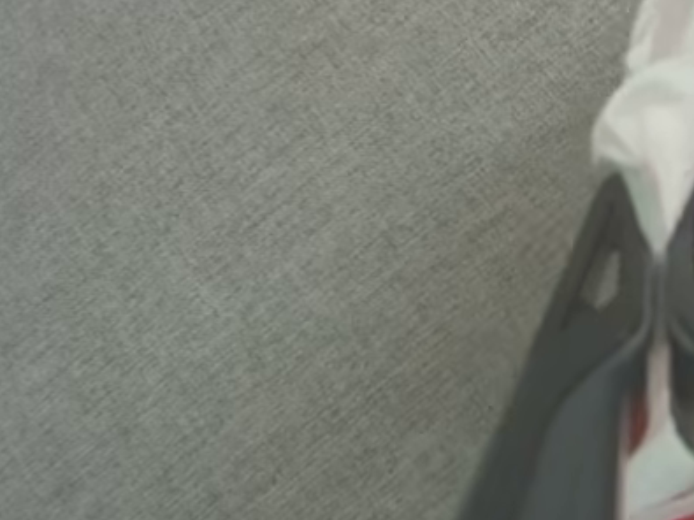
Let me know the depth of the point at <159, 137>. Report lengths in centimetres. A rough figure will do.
approximately 22 centimetres
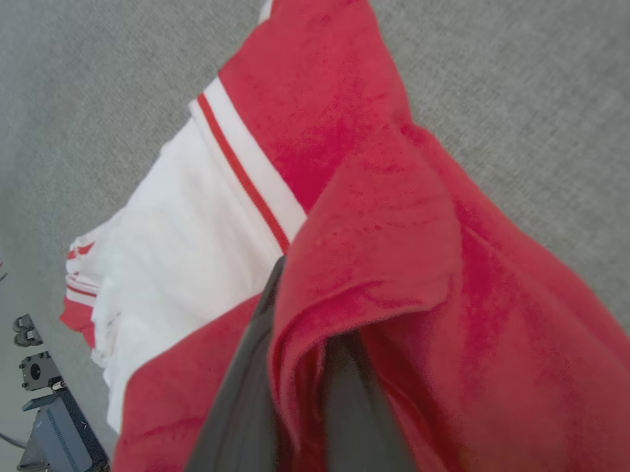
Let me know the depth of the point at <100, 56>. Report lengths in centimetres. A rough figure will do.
approximately 17 centimetres
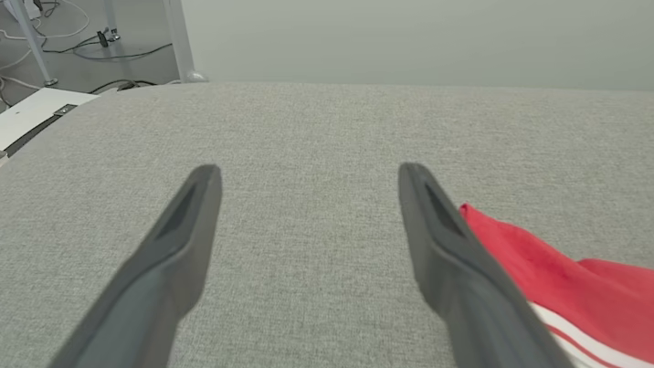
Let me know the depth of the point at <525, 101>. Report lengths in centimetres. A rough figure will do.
approximately 40 centimetres
